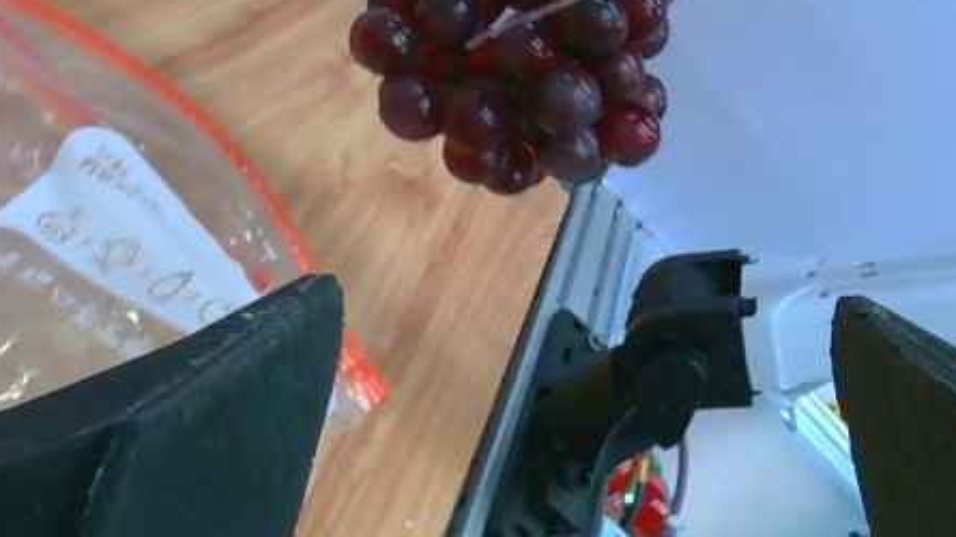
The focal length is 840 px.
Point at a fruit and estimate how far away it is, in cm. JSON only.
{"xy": [385, 44], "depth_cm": 22.3}
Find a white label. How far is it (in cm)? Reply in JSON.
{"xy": [104, 213], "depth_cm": 25.4}
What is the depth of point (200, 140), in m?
0.305
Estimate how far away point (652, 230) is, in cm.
81.0
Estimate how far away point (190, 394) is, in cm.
9.4
